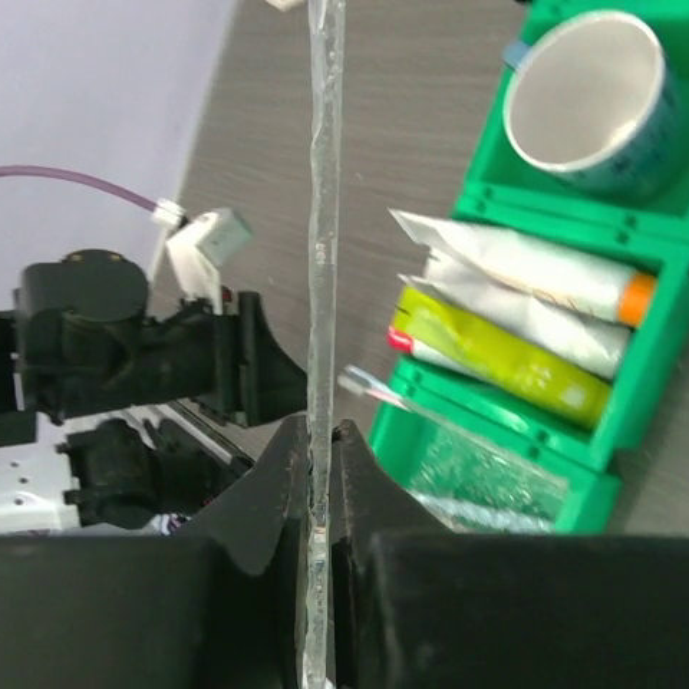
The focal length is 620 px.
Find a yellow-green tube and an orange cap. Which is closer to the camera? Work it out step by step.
Yellow-green tube: at (526, 369), depth ~ 35.9 cm
Orange cap: at (639, 290), depth ~ 32.0 cm
Compare the depths: 32.0 < 35.9
Closer: orange cap
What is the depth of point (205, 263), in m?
0.426
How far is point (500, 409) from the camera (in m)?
0.349
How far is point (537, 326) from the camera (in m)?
0.368
